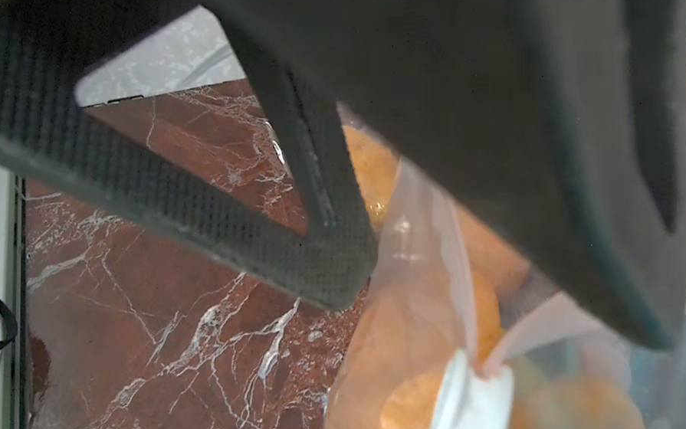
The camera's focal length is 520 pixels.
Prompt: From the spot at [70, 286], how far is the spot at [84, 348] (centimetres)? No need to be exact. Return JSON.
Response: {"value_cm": 5}

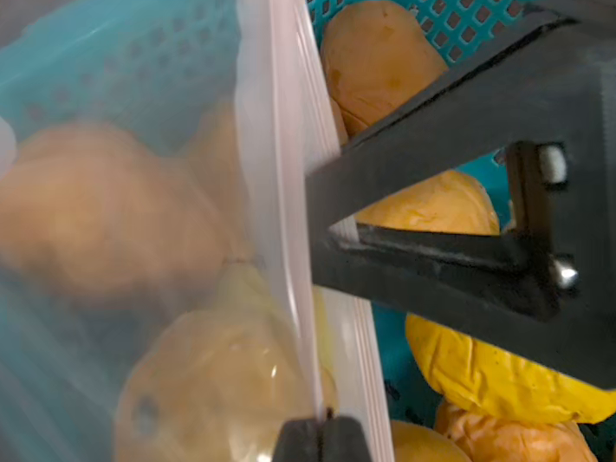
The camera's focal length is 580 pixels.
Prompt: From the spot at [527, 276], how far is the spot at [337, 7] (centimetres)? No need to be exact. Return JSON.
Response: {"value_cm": 21}

